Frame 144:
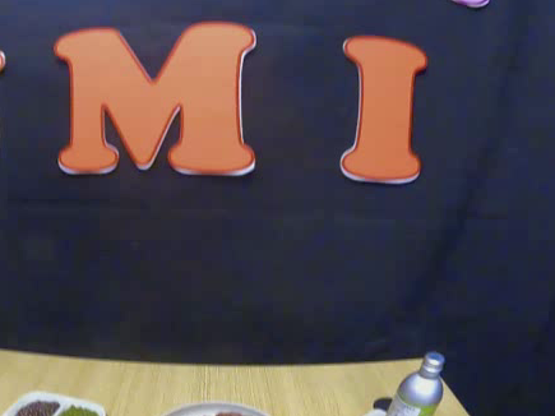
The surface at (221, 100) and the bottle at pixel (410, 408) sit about 62.9 centimeters from each other.
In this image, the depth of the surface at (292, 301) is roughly 82.7 centimeters.
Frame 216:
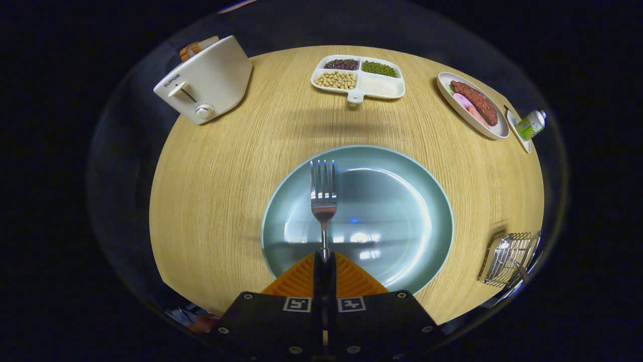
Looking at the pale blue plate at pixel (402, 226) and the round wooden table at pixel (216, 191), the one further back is the round wooden table.
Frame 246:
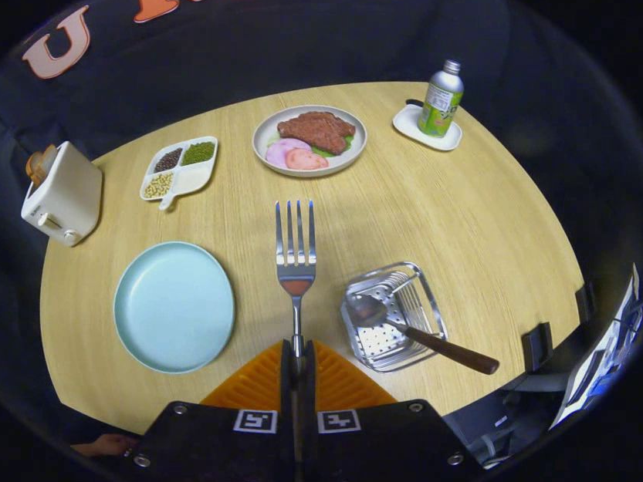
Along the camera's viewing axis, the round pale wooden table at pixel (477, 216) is 35.2 centimeters out.
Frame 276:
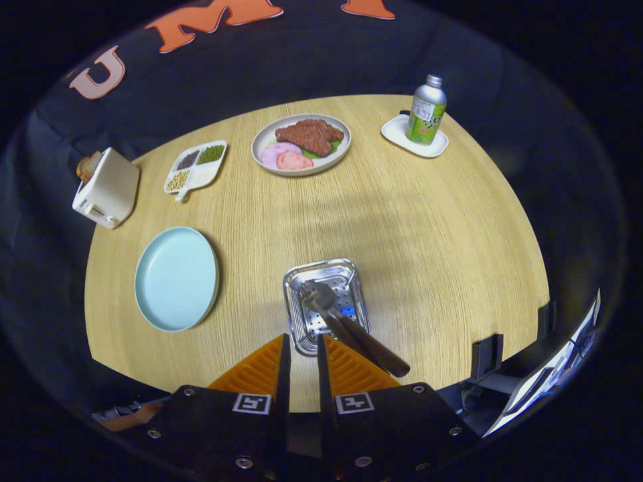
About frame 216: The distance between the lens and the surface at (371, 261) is 16.9 centimeters.
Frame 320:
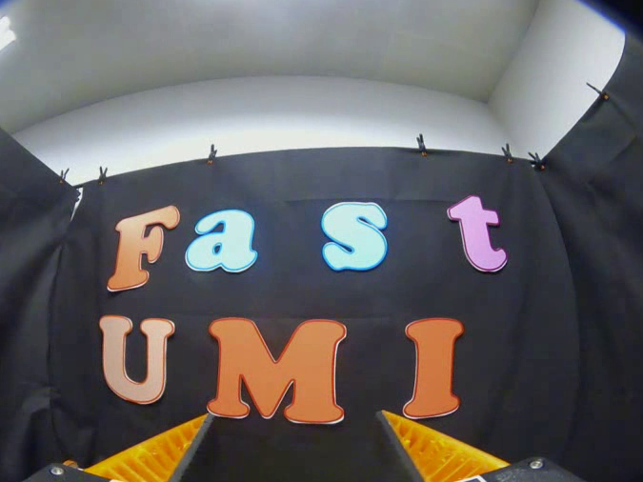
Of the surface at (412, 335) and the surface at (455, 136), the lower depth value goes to the surface at (412, 335).
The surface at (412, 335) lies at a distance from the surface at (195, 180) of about 98.9 centimeters.
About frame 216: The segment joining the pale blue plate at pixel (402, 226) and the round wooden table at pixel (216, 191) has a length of 26.5 centimeters.
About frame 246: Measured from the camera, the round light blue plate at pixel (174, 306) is 30.5 centimeters away.
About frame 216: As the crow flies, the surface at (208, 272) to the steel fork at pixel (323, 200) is 24.3 centimeters.
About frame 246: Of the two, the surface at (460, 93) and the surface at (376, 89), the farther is the surface at (376, 89).
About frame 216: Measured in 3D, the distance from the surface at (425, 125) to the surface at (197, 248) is 43.9 centimeters.
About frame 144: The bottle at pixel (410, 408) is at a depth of 46.3 centimeters.
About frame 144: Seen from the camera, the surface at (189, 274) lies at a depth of 78.8 centimeters.
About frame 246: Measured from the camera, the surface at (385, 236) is 34.5 centimeters away.
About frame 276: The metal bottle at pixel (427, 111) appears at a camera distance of 30.2 centimeters.
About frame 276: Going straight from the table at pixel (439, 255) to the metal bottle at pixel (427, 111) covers 30.0 centimeters.
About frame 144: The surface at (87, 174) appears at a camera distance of 73.0 centimeters.
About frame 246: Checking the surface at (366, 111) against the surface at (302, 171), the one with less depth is the surface at (302, 171).
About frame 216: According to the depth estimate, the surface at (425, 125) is 20.6 centimeters from the camera.
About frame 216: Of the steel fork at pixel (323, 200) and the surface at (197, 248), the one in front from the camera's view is the steel fork at pixel (323, 200).
